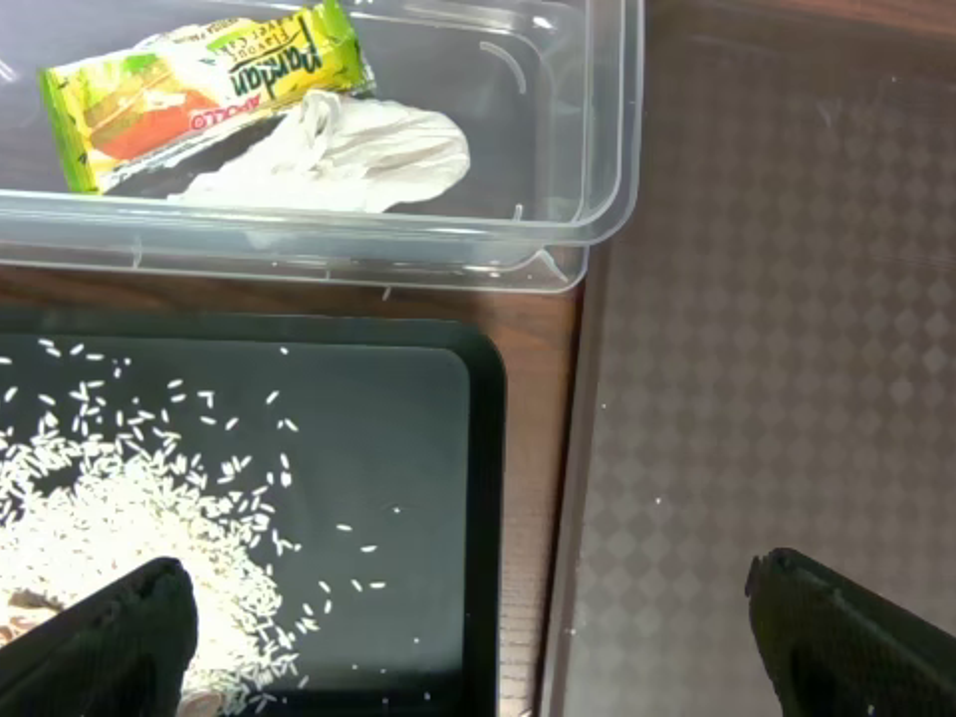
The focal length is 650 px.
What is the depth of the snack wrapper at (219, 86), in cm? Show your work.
Real span ≈ 13.3 cm
Edge pixels: (55, 137), (358, 44)
Span in pixels = sqrt((358 - 55)^2 + (137 - 44)^2) = 317 px
Depth = focal length * real span / span in pixels = 650 * 13.3 / 317 = 27.3 cm
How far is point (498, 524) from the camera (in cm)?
29.5
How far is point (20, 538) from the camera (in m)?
0.276
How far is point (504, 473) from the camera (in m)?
0.303
